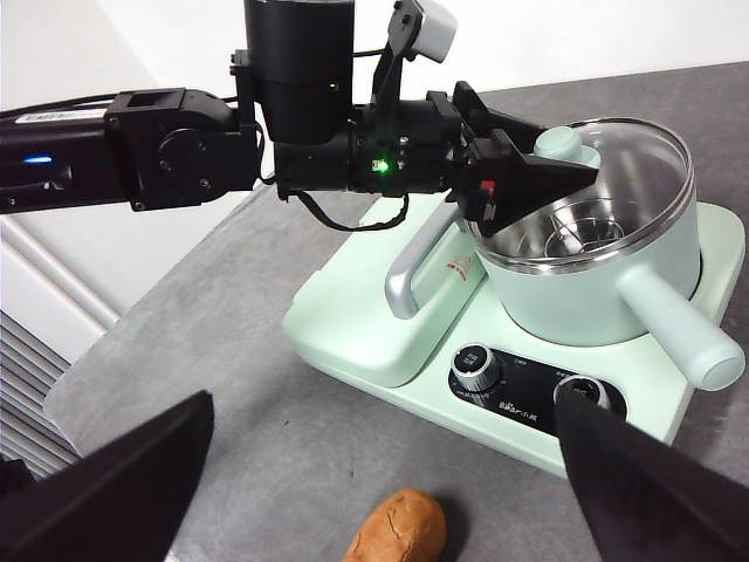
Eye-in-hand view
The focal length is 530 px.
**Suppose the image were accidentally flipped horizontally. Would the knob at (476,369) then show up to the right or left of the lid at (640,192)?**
Right

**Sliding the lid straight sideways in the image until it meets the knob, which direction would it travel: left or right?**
Left

